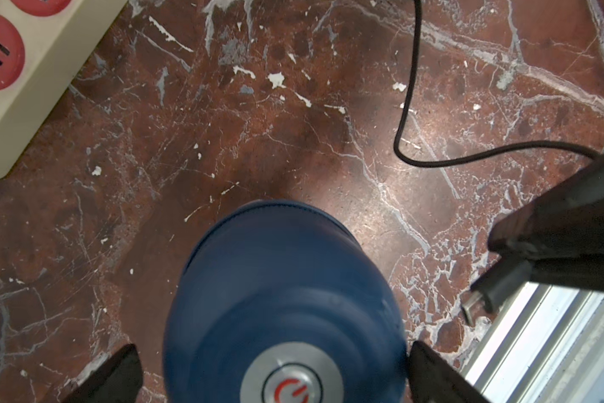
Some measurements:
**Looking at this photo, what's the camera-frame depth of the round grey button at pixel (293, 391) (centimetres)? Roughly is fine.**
8 cm

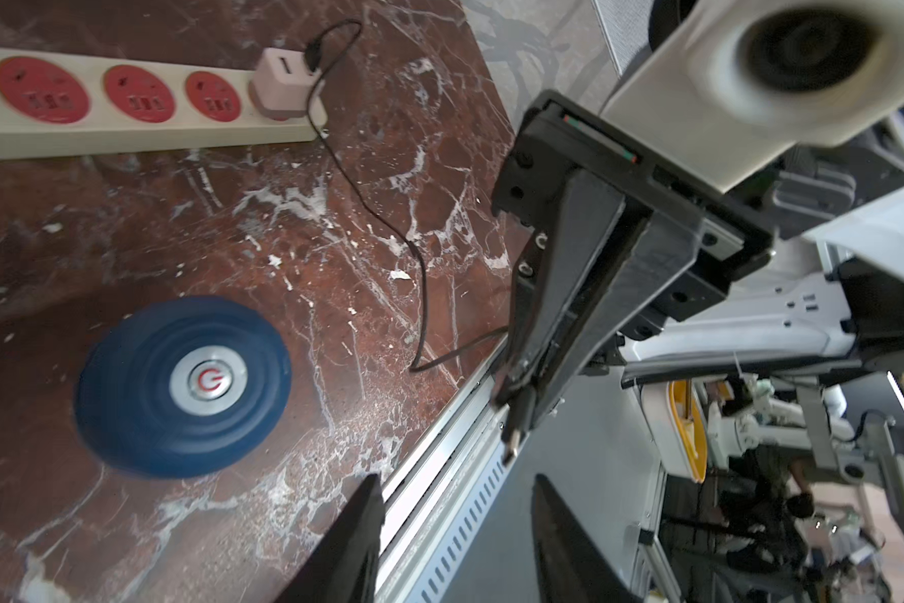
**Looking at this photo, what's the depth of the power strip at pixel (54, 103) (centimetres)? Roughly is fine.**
20 cm

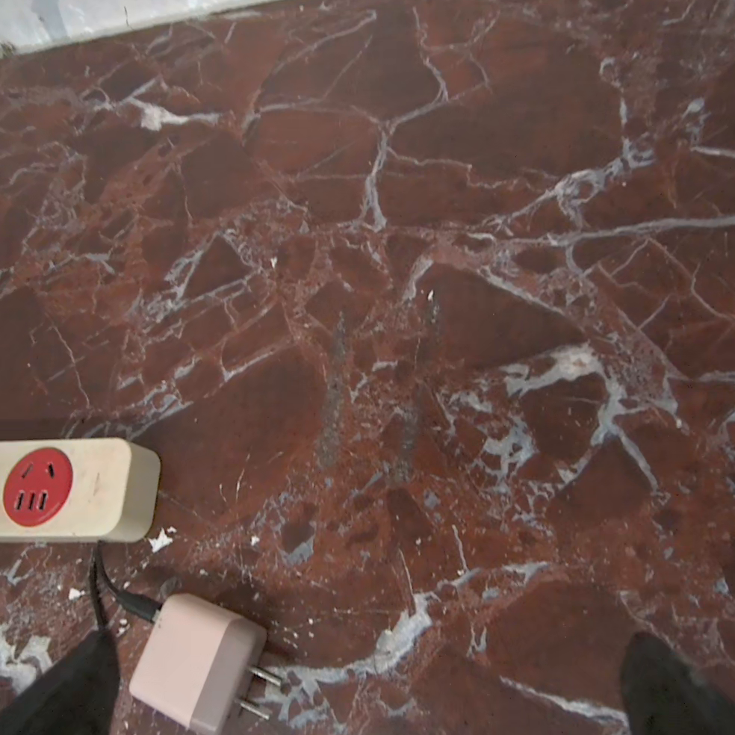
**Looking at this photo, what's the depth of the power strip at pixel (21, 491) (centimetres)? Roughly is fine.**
26 cm

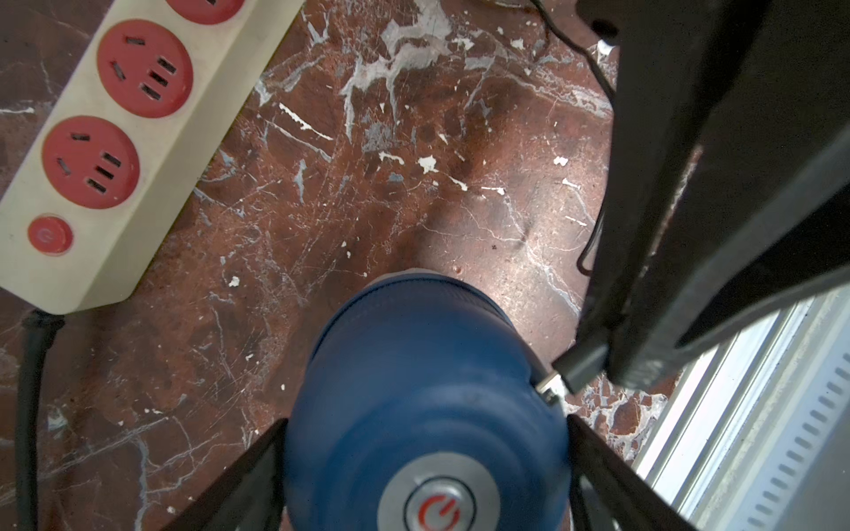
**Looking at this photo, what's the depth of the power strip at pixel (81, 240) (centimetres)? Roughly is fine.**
13 cm

